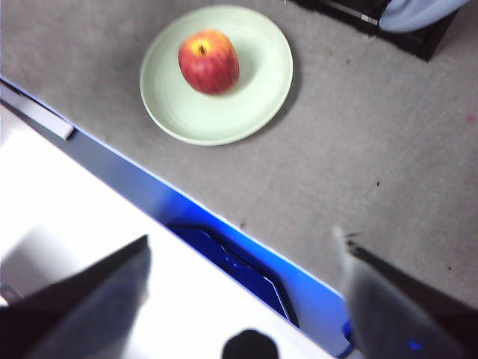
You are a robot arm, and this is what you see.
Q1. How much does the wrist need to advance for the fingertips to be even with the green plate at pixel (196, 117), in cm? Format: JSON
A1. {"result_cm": 32.0}

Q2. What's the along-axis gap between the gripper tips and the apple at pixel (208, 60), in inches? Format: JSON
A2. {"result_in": 11.5}

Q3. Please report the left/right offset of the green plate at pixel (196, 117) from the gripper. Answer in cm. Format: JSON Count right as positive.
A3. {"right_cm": -6.2}

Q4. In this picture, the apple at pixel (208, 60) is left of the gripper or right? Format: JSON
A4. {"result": "left"}

